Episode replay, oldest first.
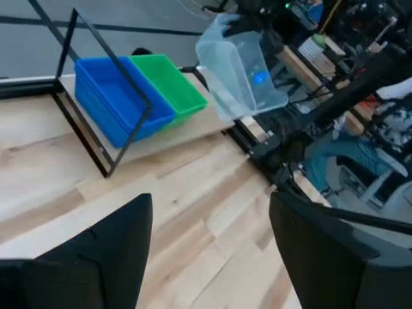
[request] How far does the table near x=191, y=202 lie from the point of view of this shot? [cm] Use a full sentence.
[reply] The camera is separated from the table near x=191, y=202 by 56.1cm.
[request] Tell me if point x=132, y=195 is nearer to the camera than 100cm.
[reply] Yep
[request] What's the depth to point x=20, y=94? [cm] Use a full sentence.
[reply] Point x=20, y=94 sits 45.8cm from the camera.
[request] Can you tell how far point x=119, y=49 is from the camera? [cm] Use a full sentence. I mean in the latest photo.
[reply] From the lens, point x=119, y=49 is about 242.8cm away.
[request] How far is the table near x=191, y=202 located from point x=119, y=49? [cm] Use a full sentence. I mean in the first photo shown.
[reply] The segment joining the table near x=191, y=202 and point x=119, y=49 has a length of 225.5cm.
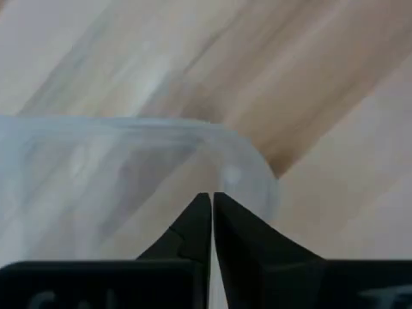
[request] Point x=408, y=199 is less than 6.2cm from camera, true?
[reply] Nope
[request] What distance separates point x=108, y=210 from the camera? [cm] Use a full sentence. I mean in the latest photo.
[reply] The distance from the camera to point x=108, y=210 is 15.6cm.
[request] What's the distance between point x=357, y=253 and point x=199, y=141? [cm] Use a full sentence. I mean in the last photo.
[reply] A straight line from point x=357, y=253 to point x=199, y=141 would be 10.6cm long.
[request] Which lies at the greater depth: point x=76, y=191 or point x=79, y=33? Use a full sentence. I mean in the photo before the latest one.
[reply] Between point x=79, y=33 and point x=76, y=191, the one that lies farther from the camera is point x=79, y=33.
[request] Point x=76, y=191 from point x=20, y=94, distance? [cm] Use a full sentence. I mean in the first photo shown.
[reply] Point x=76, y=191 and point x=20, y=94 sit about 20.4cm from each other.
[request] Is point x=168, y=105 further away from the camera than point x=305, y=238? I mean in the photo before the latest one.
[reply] Yep
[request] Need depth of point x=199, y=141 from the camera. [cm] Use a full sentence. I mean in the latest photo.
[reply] Point x=199, y=141 sits 15.2cm from the camera.
